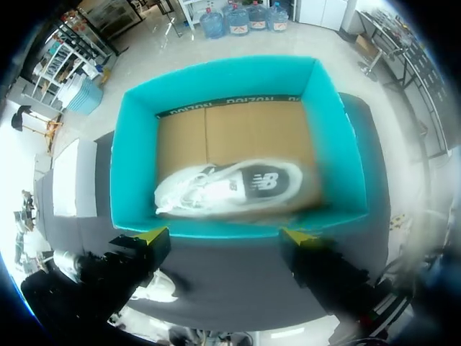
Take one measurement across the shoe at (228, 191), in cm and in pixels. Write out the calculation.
Actual span: about 7.5 cm
Edge pixels: (225, 166), (232, 213)
Apparent span = sqrt((232 - 225)^2 + (213 - 166)^2) = 48 px
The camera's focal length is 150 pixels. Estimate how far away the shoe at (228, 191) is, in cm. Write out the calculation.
Distance = focal length * actual span / apparent span = 150 * 7.5 / 48 = 23.4 cm
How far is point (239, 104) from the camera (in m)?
0.350
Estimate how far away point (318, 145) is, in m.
0.285
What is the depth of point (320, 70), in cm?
18.6
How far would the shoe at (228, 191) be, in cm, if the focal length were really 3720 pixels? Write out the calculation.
Distance = focal length * actual span / apparent span = 3720 * 7.5 / 48 = 581.2 cm
